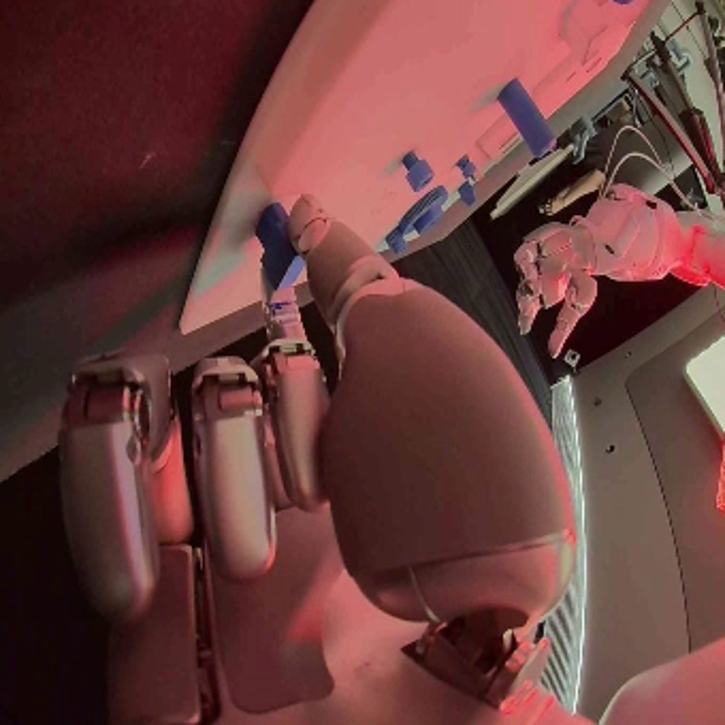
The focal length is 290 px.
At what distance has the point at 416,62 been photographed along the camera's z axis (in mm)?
74

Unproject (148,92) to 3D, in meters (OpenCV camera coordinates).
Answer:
(-0.053, -0.052, 0.045)

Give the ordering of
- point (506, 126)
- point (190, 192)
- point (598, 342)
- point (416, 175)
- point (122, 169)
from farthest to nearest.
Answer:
point (598, 342), point (506, 126), point (416, 175), point (190, 192), point (122, 169)

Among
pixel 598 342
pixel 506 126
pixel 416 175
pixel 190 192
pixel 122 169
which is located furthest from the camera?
pixel 598 342

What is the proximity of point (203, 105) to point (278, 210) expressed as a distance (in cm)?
5.6

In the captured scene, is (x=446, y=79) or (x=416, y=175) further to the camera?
(x=416, y=175)

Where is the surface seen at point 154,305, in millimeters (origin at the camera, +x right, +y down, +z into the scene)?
(-111, -22, 127)

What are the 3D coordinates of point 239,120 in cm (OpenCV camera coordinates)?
(-4.0, -6.3, 7.4)

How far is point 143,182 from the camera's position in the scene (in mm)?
66

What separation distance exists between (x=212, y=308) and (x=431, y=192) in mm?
218

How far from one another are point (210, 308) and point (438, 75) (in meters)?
0.164

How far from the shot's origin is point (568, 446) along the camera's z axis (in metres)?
2.094

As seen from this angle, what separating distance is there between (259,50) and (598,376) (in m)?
3.353

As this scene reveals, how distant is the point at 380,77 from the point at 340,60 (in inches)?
0.72

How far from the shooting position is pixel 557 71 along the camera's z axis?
6.22 inches

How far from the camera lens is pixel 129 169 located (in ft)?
0.190

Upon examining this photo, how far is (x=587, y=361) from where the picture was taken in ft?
8.687

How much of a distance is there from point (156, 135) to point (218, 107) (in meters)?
0.020

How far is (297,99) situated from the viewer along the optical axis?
7.0 cm

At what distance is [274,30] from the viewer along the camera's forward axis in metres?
0.054

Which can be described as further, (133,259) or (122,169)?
(133,259)

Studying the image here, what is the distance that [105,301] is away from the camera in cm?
9.2

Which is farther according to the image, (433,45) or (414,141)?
(414,141)
